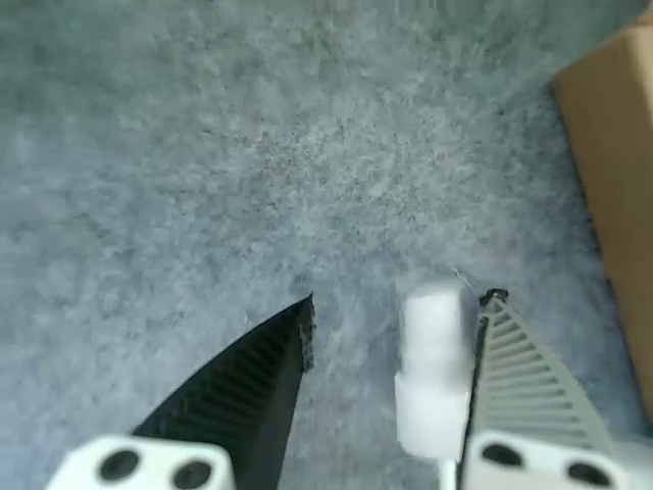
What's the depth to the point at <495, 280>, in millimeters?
Estimated at 125 mm.
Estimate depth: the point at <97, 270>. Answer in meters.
Roughly 0.132 m from the viewpoint.
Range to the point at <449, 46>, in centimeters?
Maybe 11.7 cm.
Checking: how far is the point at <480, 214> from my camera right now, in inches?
Roughly 4.8 in from the viewpoint.
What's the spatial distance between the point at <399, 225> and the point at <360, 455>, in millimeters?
About 69 mm, straight-line.
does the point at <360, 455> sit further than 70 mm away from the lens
yes
